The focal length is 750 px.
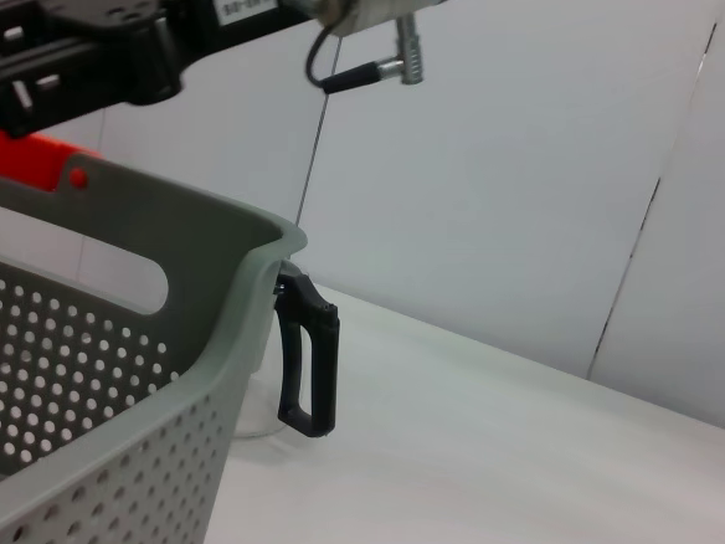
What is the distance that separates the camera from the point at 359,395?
648 mm

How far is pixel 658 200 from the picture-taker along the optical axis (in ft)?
2.678

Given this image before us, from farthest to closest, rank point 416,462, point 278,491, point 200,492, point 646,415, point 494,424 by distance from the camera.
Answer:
point 646,415, point 494,424, point 416,462, point 278,491, point 200,492

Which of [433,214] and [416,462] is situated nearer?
[416,462]

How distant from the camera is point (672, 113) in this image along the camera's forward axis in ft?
2.615

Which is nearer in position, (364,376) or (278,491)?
(278,491)

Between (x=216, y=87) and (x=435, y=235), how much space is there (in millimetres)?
311

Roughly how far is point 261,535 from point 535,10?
2.048 feet

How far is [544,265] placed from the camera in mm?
862

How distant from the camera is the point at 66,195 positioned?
34.9 cm

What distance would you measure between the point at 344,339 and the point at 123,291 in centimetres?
22.7

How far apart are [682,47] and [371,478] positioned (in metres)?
0.557

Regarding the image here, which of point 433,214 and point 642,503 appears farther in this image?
point 433,214

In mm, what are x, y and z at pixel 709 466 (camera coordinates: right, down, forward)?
(319, 179, 703)

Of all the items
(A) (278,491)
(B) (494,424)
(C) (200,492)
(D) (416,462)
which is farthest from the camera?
(B) (494,424)

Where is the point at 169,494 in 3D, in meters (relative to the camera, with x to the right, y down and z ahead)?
(-0.064, 0.074, 0.251)

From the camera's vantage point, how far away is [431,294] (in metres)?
0.905

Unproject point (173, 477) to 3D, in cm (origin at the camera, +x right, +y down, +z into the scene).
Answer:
(-6.2, 6.7, 24.8)

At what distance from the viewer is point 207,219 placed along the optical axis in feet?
1.069

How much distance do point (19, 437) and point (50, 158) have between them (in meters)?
0.138

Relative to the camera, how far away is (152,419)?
0.664 ft

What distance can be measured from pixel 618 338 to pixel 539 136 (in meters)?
0.244

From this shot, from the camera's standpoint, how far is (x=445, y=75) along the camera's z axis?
851mm
